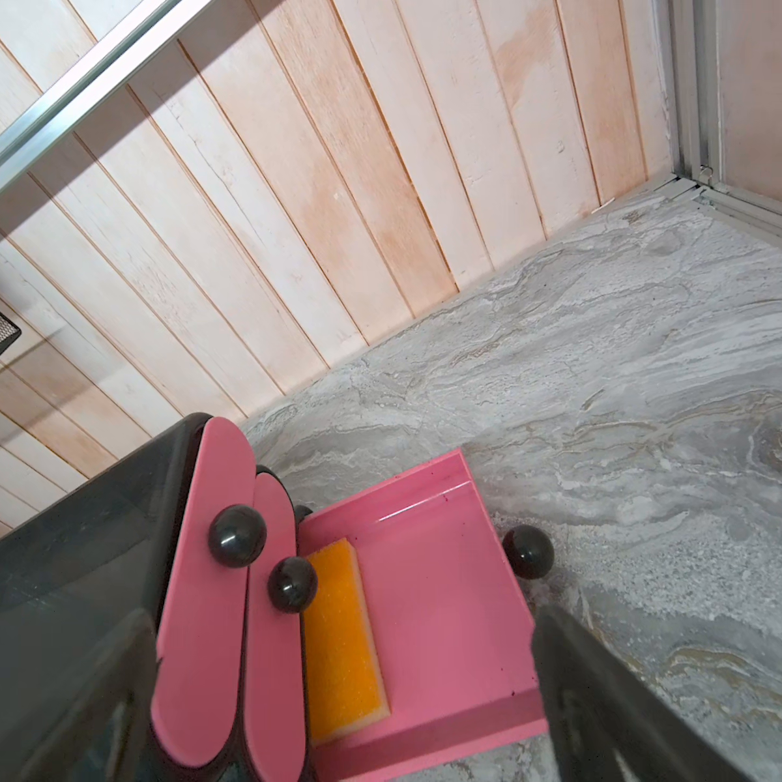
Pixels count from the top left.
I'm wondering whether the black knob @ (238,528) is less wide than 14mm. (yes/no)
no
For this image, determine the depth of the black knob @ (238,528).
about 237mm
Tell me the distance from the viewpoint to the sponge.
about 277mm
